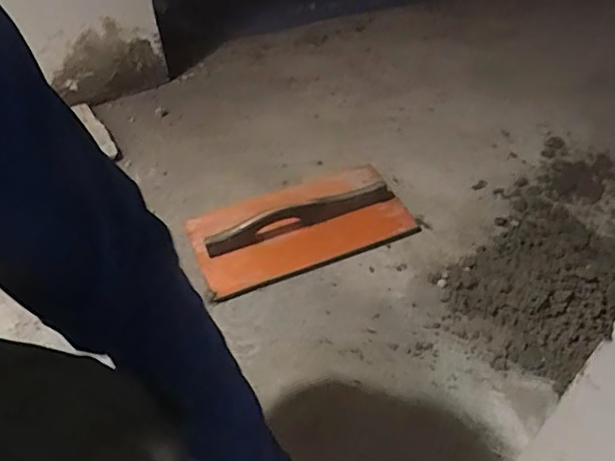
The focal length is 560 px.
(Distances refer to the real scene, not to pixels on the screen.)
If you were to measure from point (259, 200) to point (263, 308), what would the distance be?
0.202m

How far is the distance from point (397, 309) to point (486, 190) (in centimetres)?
29.9

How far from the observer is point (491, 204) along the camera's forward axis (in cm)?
92.1

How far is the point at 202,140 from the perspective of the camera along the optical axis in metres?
1.070

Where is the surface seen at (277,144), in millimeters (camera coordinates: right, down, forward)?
(-55, -160, 1032)

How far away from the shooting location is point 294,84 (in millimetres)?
1222

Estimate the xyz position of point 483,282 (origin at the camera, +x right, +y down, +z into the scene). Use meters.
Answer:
(0.243, 0.072, 0.770)

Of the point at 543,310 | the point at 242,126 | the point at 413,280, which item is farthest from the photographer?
the point at 242,126

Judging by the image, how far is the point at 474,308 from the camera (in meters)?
0.768

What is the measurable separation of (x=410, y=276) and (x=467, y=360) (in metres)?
0.147

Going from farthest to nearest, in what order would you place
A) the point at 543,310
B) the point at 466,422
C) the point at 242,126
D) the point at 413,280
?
the point at 242,126
the point at 413,280
the point at 543,310
the point at 466,422

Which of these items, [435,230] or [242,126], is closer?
[435,230]

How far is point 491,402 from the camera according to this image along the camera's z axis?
67.5 cm

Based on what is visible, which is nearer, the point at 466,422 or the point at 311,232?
the point at 466,422

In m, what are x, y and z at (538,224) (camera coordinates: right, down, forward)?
(0.357, -0.009, 0.868)

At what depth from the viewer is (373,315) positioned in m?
0.753

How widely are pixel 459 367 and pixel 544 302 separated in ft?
0.464

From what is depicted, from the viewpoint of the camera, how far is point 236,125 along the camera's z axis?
109.9 centimetres

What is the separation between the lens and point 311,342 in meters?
0.733

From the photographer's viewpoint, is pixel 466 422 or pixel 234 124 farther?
pixel 234 124

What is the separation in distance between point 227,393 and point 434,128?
2.468 feet

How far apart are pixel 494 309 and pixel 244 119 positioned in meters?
0.607

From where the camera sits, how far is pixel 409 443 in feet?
2.103
